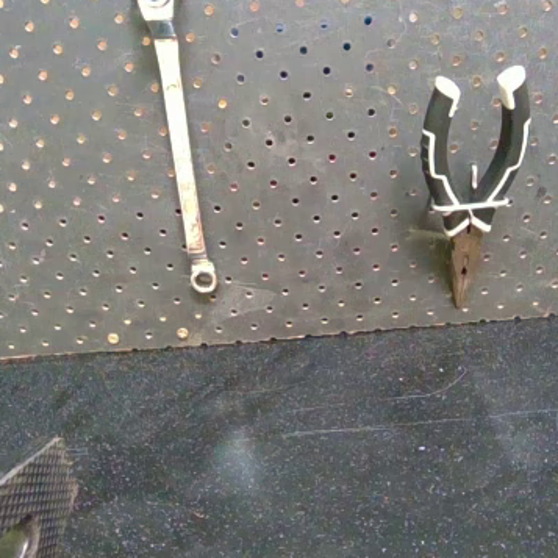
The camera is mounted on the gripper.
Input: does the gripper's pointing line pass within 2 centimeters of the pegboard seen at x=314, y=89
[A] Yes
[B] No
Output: [B] No
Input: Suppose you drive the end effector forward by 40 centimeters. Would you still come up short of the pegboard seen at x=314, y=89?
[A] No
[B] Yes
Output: [A] No
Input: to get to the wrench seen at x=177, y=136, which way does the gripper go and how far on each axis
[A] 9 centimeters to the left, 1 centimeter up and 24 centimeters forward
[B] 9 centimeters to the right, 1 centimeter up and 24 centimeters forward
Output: [A] 9 centimeters to the left, 1 centimeter up and 24 centimeters forward
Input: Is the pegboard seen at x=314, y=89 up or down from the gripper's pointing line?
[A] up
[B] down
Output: [A] up
